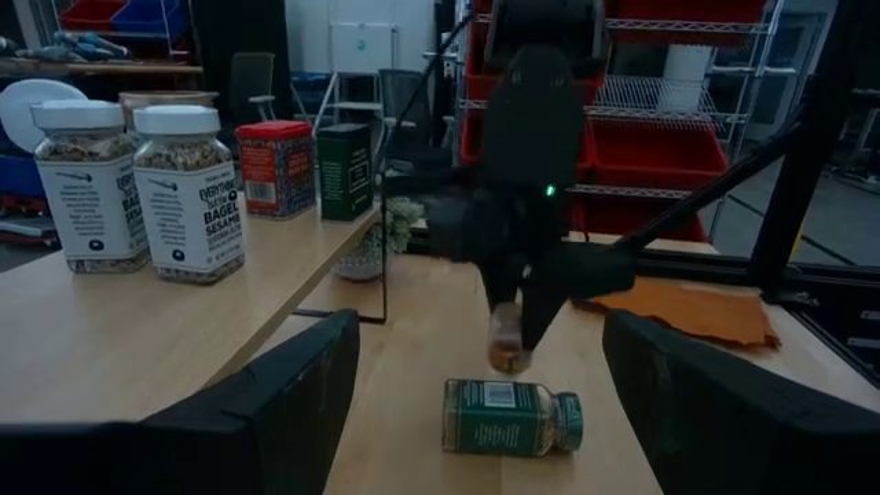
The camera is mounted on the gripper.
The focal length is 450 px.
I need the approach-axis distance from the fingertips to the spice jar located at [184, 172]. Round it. 6 inches
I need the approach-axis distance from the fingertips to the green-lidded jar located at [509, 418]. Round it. 7 inches
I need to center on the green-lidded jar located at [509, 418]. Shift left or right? Right
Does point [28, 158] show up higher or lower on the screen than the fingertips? Higher
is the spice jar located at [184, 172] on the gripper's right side No
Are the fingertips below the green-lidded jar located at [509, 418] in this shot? No
